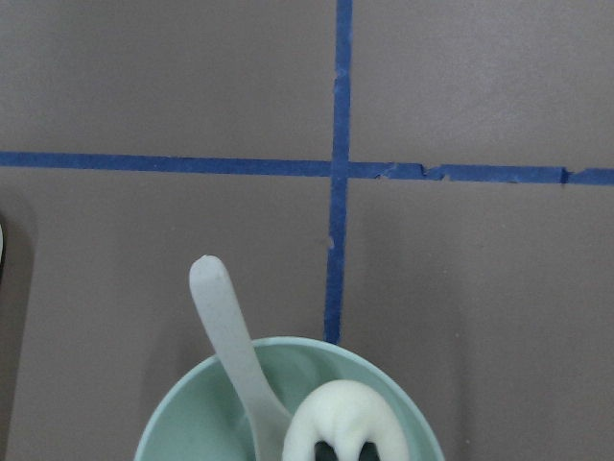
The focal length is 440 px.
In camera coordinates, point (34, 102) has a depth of 289 millimetres.
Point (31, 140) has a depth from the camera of 285 millimetres.
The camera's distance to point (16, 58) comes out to 296 millimetres.
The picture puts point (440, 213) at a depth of 252 millimetres.
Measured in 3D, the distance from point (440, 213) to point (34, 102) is 268 millimetres.
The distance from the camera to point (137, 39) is 288 millimetres.
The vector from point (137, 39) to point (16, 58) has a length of 85 millimetres.
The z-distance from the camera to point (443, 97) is 262 millimetres.
